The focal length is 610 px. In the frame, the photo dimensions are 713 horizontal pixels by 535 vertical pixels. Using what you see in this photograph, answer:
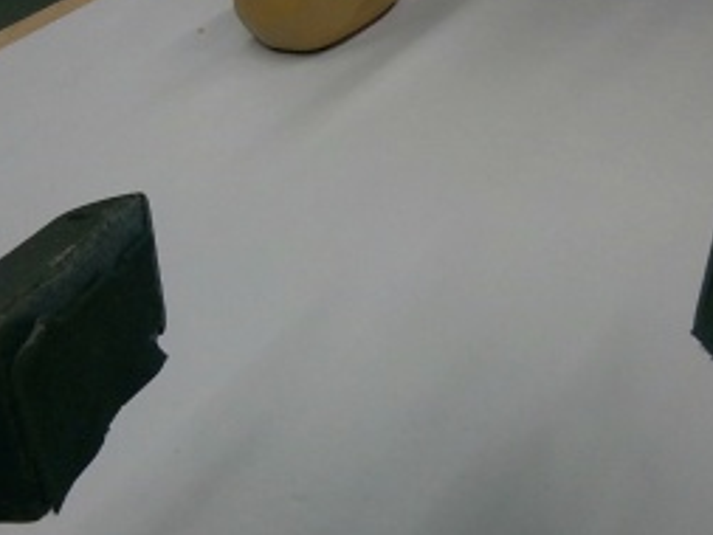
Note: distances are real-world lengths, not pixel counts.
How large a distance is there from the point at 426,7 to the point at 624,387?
0.229 meters

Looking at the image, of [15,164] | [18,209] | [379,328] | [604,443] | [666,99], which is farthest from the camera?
[15,164]

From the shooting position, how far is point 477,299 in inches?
6.73

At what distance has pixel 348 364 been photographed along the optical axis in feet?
0.543

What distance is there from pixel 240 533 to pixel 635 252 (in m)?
0.127

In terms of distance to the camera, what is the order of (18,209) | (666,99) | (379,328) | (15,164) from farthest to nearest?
(15,164) → (18,209) → (666,99) → (379,328)

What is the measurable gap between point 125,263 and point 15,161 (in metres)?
0.233

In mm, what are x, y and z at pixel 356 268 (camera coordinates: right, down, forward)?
(0, 0, 189)

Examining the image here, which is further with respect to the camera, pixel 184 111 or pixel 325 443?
pixel 184 111

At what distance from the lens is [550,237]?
7.12 inches

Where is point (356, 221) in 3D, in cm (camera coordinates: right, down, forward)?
(0.0, -1.6, 20.4)

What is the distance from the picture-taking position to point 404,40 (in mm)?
284

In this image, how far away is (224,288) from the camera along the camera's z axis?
0.641ft

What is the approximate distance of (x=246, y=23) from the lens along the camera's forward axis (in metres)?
0.296

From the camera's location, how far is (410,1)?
31.1 centimetres

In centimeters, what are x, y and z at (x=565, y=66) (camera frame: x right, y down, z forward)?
(8.5, -8.2, 24.2)

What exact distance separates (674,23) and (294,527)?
0.801 feet

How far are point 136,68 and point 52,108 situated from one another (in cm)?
4.6

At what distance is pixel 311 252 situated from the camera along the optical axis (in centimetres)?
19.8

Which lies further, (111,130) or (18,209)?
(111,130)

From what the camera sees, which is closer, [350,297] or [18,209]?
[350,297]

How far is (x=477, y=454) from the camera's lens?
0.140 metres
